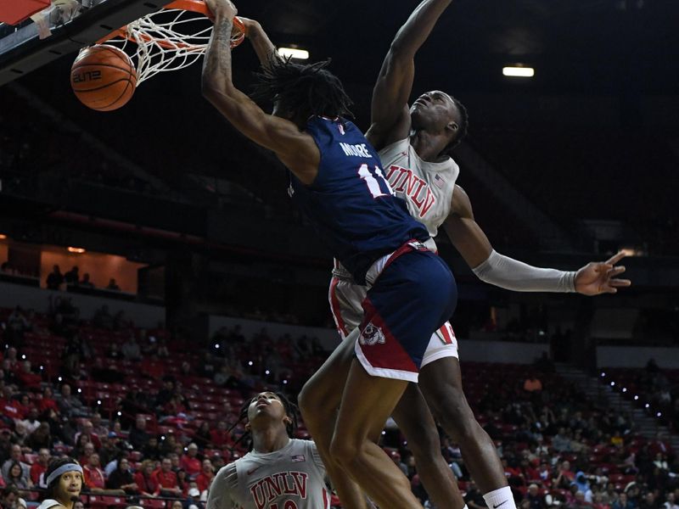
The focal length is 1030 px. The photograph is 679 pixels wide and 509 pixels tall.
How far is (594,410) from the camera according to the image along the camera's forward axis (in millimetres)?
24172

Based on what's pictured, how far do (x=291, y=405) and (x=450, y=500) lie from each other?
198 centimetres

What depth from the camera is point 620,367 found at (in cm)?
2694

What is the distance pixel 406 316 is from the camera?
3.84 m

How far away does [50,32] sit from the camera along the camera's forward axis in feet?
16.2

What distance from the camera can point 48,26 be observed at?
195 inches

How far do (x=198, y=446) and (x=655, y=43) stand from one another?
16934 millimetres

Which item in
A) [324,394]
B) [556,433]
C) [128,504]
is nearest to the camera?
[324,394]

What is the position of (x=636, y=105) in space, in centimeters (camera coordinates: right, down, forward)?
(800, -402, 2780)

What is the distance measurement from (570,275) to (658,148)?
2424 cm

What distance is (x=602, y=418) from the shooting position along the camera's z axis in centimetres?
2273

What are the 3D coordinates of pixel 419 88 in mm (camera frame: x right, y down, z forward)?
(2123, -4393, 27281)

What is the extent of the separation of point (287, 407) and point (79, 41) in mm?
2350

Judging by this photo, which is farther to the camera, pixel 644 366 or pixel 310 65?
pixel 644 366

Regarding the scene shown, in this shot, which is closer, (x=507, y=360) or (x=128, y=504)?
(x=128, y=504)

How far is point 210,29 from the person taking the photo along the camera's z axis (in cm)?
580

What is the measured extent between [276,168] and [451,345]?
21733 mm

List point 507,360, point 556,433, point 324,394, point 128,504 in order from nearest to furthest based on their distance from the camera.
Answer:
point 324,394
point 128,504
point 556,433
point 507,360

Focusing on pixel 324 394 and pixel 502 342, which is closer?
pixel 324 394

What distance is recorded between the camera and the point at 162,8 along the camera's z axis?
185 inches

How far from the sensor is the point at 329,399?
4.11 metres

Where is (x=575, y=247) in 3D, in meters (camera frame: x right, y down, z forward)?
(6.08, -0.19, 26.50)

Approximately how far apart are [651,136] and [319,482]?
24.0 meters
